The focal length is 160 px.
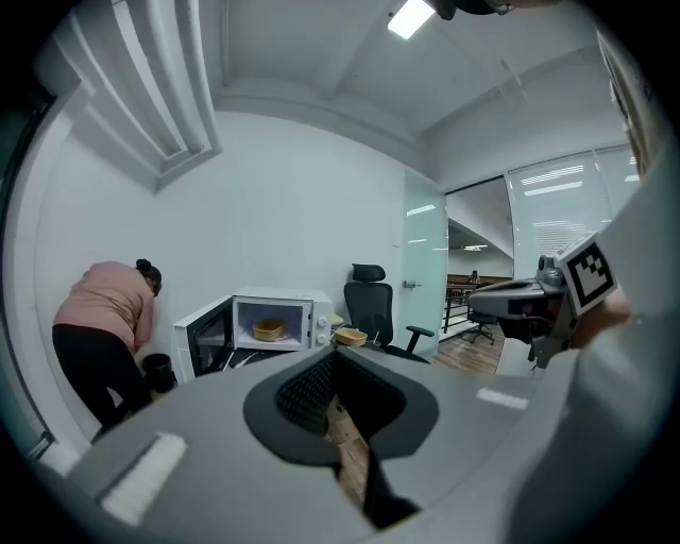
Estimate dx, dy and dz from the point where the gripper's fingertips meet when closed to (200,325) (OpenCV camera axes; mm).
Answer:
(-355, 85, 204)

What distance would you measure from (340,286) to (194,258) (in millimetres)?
1185

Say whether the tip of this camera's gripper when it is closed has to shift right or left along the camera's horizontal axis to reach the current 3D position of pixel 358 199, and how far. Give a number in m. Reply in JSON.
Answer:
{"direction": "right", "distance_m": 0.177}

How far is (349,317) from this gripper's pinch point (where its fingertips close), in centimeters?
140.1

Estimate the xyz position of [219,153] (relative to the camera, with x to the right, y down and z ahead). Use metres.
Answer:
(-0.971, -0.947, 0.943)

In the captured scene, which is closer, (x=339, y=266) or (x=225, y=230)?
(x=225, y=230)

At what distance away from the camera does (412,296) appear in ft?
5.640

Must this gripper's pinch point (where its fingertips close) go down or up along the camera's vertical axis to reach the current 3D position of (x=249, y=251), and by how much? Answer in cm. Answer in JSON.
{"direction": "up", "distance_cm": 19.5}

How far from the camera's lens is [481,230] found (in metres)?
3.079

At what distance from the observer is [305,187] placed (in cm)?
125.7

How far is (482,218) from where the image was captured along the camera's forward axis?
10.232 feet

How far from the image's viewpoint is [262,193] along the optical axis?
1.120 meters

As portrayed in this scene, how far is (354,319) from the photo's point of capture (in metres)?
1.201

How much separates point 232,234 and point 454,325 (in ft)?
13.137

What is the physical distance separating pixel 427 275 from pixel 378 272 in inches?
32.89

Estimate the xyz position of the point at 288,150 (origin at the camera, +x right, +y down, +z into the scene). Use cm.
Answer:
(-44.5, -105.2, 117.7)

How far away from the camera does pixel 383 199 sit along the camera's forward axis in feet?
5.226

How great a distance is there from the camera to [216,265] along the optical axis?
1.001 metres

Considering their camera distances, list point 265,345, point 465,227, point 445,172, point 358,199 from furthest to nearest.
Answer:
1. point 465,227
2. point 445,172
3. point 358,199
4. point 265,345

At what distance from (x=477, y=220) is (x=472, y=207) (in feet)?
1.204

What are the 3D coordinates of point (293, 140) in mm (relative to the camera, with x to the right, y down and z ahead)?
(-412, -1172, 1188)

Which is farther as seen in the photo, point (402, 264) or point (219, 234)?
point (402, 264)

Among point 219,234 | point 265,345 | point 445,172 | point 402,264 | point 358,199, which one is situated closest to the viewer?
point 265,345

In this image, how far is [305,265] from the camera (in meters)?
1.282

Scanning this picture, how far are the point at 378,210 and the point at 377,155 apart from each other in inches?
27.17

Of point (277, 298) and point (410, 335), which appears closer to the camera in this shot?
point (277, 298)

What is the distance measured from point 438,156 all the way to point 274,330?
3.350 metres
